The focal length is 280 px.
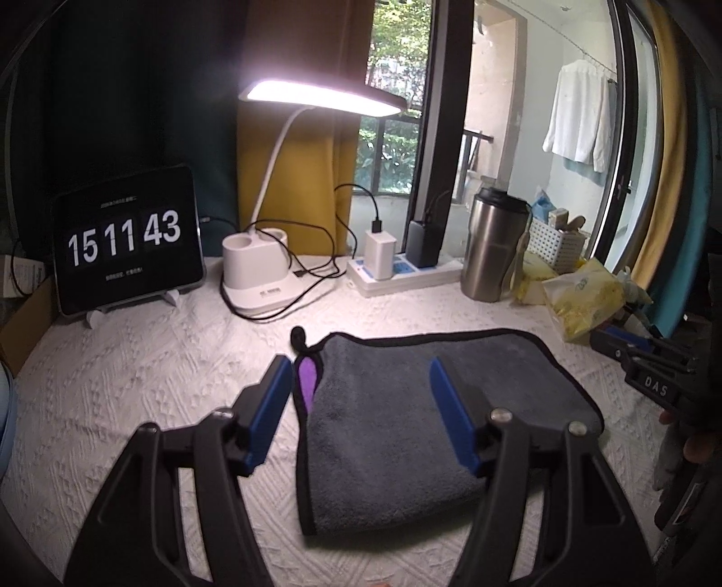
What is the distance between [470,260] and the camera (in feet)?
1.27

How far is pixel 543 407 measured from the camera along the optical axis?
0.696 ft

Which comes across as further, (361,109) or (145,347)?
(145,347)

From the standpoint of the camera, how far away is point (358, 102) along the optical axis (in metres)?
0.20

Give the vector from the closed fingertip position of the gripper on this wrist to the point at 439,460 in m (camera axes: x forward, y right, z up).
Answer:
(0.039, 0.059, -0.088)

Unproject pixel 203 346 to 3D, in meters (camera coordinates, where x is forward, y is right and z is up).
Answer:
(0.262, -0.168, -0.059)

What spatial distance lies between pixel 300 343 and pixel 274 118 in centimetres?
27.3

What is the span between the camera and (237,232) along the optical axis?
0.40 metres

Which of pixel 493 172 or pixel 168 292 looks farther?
pixel 493 172

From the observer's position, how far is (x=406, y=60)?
169.0cm

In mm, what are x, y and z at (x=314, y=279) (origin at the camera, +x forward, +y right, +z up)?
(407, -66, 18)

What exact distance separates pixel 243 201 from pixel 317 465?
347mm

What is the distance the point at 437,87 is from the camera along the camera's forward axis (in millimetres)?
418

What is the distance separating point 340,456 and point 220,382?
13.6cm

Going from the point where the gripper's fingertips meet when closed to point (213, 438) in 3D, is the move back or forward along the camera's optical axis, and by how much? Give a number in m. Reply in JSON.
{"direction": "back", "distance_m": 0.068}

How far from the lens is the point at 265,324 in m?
0.31

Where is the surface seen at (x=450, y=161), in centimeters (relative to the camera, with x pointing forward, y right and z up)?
(49.6, 18.4, 26.3)

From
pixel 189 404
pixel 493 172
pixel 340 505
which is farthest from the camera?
pixel 493 172

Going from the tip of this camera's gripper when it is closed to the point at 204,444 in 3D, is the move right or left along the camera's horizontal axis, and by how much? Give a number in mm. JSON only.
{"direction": "left", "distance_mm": 43}

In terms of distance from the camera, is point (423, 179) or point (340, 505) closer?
point (340, 505)

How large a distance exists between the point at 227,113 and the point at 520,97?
7.744ft

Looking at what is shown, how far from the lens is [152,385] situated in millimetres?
203

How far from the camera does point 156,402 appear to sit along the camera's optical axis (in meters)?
0.19

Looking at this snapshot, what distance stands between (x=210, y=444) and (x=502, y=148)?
2.43 m

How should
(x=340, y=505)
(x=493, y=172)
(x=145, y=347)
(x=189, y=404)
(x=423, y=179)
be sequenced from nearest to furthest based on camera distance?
(x=340, y=505)
(x=189, y=404)
(x=145, y=347)
(x=423, y=179)
(x=493, y=172)

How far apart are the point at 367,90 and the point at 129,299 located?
0.38 metres

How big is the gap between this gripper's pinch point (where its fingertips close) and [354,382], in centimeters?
11.3
